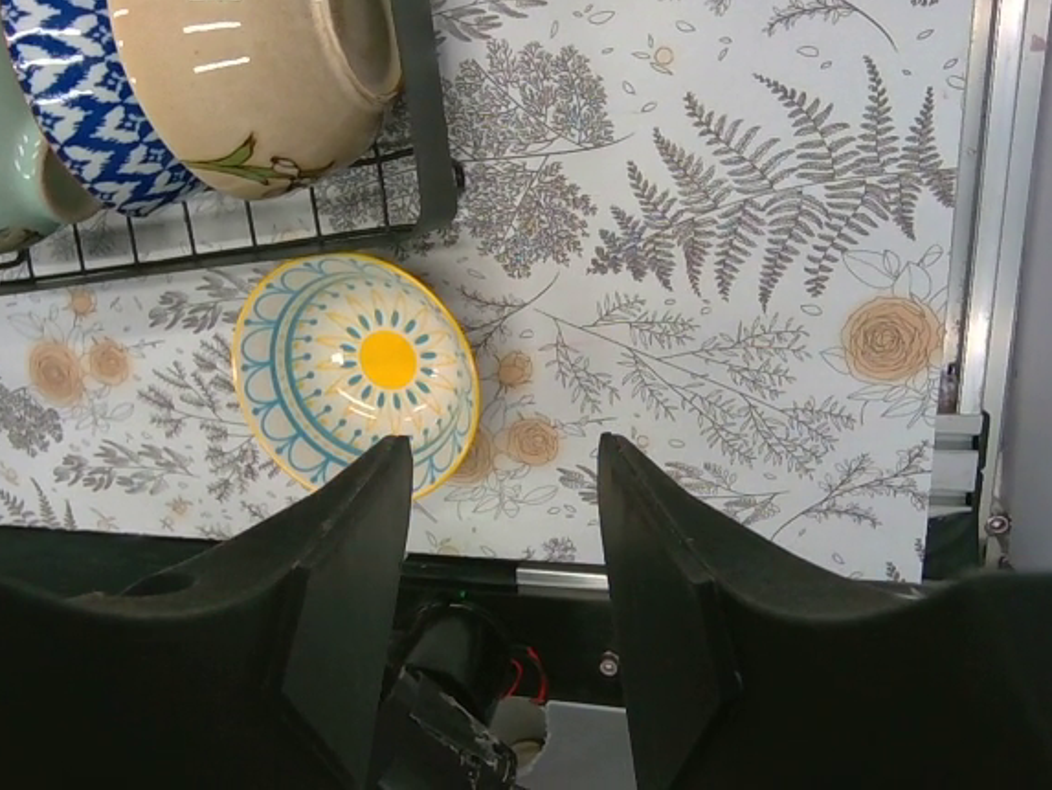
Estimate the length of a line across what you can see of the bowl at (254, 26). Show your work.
True span ≈ 9.8 cm
Edge pixels: (120, 53), (397, 53)
Apparent span = 397 - 120 = 277 px
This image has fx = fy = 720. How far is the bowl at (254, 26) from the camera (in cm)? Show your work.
Distance = focal length · true span / apparent span = 720 · 9.8 / 277 = 25.5 cm
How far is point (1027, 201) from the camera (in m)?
0.314
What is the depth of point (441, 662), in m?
0.356
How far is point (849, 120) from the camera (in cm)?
29.9
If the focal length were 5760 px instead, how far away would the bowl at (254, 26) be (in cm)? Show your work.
Distance = focal length · true span / apparent span = 5760 · 9.8 / 277 = 203.8 cm
